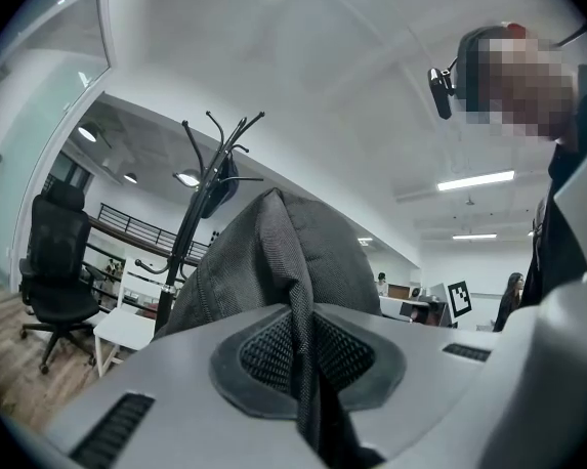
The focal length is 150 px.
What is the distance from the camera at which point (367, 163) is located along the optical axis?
8.626ft

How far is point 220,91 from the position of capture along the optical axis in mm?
1341

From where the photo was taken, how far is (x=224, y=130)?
140.5cm

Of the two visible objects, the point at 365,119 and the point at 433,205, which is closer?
the point at 365,119

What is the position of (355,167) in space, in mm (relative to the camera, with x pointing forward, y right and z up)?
(2481, 1106, 1194)

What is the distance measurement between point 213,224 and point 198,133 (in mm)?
6246

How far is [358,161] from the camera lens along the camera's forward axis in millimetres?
2505

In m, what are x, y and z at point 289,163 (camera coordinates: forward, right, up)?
(1.824, -0.057, 0.891)

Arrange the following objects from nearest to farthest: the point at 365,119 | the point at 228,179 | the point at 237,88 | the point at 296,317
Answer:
the point at 296,317 < the point at 228,179 < the point at 237,88 < the point at 365,119

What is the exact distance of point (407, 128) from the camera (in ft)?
5.853

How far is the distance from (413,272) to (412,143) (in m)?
4.300

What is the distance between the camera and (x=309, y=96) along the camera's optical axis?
1.859m

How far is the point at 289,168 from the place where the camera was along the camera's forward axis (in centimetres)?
182.0

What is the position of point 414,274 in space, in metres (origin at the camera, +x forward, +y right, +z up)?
(4.356, 4.085, -1.433)

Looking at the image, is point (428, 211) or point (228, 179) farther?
point (428, 211)

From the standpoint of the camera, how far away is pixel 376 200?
281.7 cm

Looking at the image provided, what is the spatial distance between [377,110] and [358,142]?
68.4 cm

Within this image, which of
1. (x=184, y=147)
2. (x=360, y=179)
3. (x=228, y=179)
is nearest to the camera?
(x=228, y=179)

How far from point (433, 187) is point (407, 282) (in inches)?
135.18

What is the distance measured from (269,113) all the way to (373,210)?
8.014 ft

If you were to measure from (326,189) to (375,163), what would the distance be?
1.437 meters

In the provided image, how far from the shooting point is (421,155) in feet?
6.776
